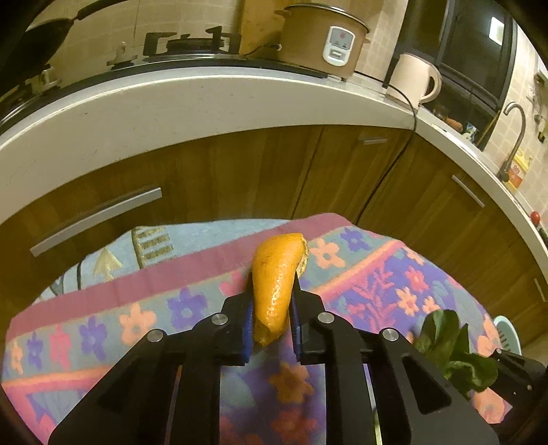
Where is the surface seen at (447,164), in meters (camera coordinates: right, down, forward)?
(0.517, -0.187, 0.451)

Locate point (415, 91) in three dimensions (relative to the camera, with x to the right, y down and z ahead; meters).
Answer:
(0.537, -0.515, 0.541)

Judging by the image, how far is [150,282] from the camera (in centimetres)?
12.5

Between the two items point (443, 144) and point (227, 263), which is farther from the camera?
point (443, 144)

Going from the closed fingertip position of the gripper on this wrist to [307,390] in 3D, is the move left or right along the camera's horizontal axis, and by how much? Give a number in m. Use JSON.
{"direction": "right", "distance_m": 0.020}

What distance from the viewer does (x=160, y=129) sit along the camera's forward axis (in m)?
0.122

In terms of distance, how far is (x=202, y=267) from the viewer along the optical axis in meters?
0.141

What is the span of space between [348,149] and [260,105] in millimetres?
246

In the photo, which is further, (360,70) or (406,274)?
(360,70)

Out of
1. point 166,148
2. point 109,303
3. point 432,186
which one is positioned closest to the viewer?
point 109,303

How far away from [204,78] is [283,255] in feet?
0.432

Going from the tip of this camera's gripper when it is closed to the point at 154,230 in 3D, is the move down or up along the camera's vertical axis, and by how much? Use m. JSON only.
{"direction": "up", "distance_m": 0.032}

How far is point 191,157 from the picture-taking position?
0.168 m

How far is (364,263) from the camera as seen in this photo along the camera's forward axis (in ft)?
0.556

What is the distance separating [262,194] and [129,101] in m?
0.211

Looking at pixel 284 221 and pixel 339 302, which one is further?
pixel 284 221

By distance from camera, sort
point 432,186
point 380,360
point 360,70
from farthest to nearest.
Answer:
point 360,70
point 432,186
point 380,360

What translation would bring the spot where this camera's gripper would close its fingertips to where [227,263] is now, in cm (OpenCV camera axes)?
(-3.3, -0.8, 1.7)

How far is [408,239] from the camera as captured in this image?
0.650 meters

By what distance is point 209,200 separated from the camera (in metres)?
0.223

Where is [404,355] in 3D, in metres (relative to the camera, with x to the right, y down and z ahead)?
(0.046, 0.045, 0.053)

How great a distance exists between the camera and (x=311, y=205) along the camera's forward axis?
0.420m

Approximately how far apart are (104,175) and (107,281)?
0.079 metres

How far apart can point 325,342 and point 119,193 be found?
0.174 meters

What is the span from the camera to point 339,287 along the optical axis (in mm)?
150

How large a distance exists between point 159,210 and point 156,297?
90 millimetres

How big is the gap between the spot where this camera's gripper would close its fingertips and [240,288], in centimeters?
2.4
